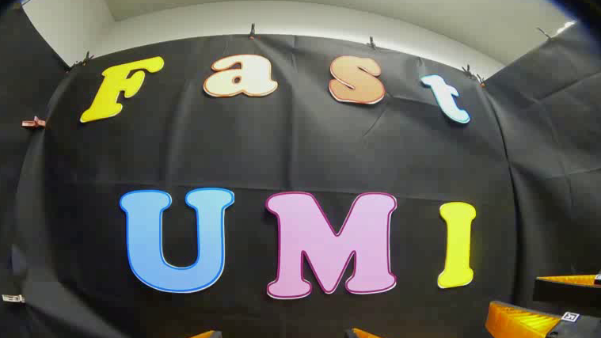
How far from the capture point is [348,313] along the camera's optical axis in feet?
1.912

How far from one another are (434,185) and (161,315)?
0.938m

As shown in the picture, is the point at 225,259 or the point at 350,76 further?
the point at 350,76

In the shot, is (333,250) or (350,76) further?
(350,76)

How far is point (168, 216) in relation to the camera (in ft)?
1.992

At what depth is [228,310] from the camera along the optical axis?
1.816 feet

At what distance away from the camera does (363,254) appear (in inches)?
24.80

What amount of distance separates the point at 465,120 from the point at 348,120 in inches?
19.71

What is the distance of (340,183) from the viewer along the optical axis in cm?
68.4

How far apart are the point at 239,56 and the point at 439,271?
3.374 ft

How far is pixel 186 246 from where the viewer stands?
590mm

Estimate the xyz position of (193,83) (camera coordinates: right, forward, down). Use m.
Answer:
(-0.336, 0.738, -0.333)

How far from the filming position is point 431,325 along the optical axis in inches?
23.21

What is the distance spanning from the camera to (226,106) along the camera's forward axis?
71.9 centimetres

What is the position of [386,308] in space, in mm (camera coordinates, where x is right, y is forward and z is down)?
(258, 595, 440)

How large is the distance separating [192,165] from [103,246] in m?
0.404

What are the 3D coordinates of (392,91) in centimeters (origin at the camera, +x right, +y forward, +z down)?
(31.5, 80.6, -31.6)

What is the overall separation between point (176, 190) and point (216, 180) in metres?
0.117

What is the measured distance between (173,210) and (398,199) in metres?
0.634

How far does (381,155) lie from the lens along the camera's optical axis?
2.375 ft
